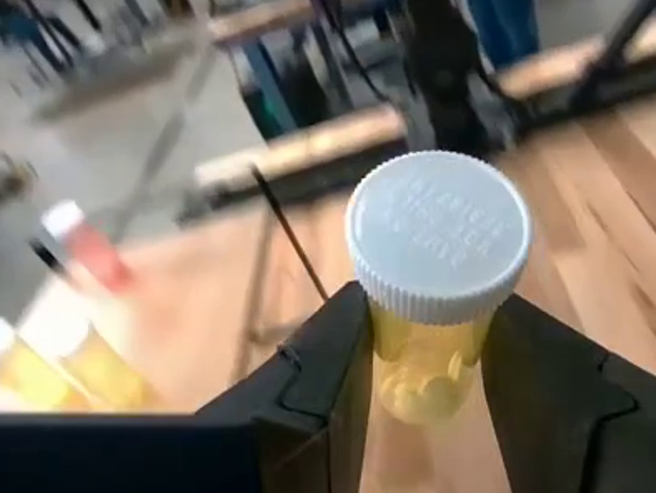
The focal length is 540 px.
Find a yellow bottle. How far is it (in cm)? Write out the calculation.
Location: (435, 303)
Edge pixels: (368, 299), (524, 265)
Size in the image = sqrt((524 - 368)^2 + (299 - 265)^2) = 160 px
Real size: about 2.3 cm
Depth = focal length * real size / size in the image = 540 * 2.3 / 160 = 7.8 cm
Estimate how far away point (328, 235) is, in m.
0.612
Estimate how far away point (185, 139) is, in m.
3.174
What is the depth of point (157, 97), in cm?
393.2
